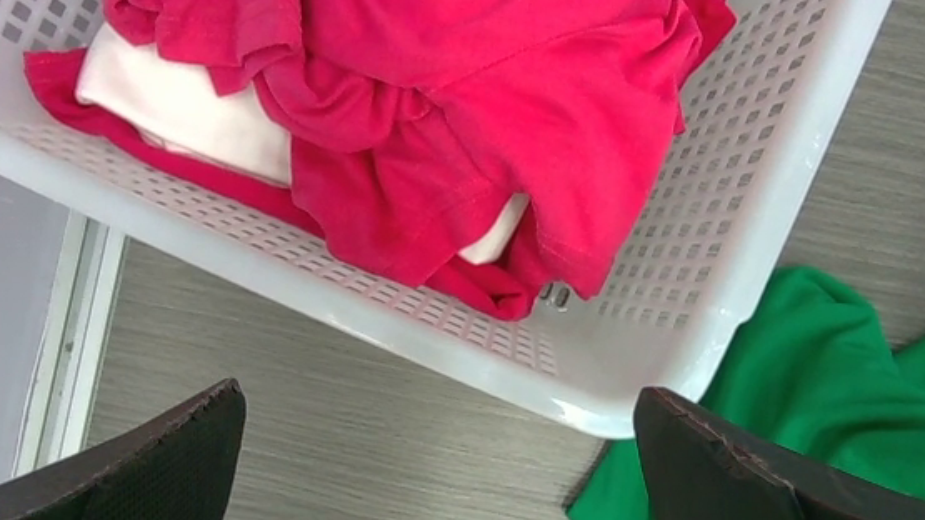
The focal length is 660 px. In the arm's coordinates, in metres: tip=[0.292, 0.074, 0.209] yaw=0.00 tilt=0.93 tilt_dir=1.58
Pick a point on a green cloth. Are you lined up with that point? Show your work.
Green cloth: pixel (812, 377)
Spot straight below the gripper: (449, 375)
Gap right in the picture ~ 0.164 m
Gap up in the picture ~ -0.004 m
Picture right, in the arm's axes = (cos(yaw), sin(yaw)) = (cos(0.00), sin(0.00)) = (1.000, 0.000)
Picture up, in the arm's axes = (-sin(yaw), cos(yaw)) = (0.000, 1.000)
Move = gap right * picture right + gap up * picture up = 0.164 * (1.000, 0.000) + (-0.004) * (0.000, 1.000) = (0.164, -0.004) m
Target = tip + move = (0.292, 0.074) + (0.164, -0.004) = (0.456, 0.070) m
Length of the move = sqrt(0.164**2 + (-0.004)**2) = 0.164 m
Lined up (within 0.02 m)? 0.164 >= 0.02, so no
